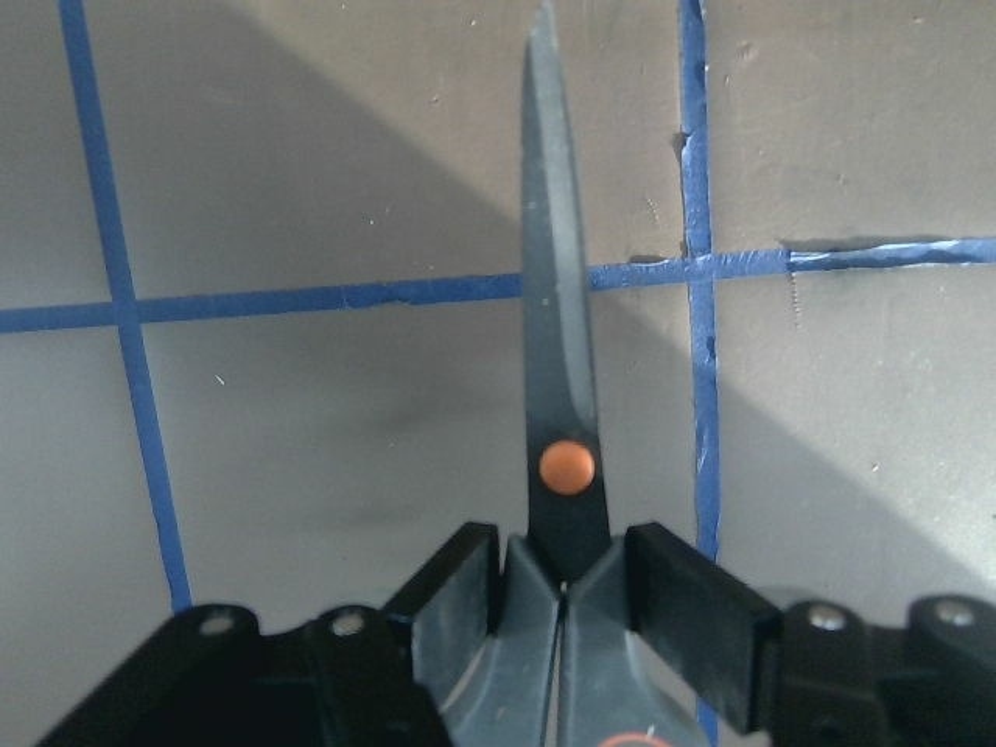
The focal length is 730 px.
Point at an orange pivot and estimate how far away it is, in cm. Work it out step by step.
Pixel: (565, 462)
Edges: (539, 468), (595, 468)
Size in the image = 595 − 539 = 56 px
Real size ≈ 1.1 cm
Depth = focal length × real size / size in the image = 730 × 1.1 / 56 = 14.3 cm
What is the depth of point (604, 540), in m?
0.142
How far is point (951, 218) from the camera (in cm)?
29.0
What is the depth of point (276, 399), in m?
0.310
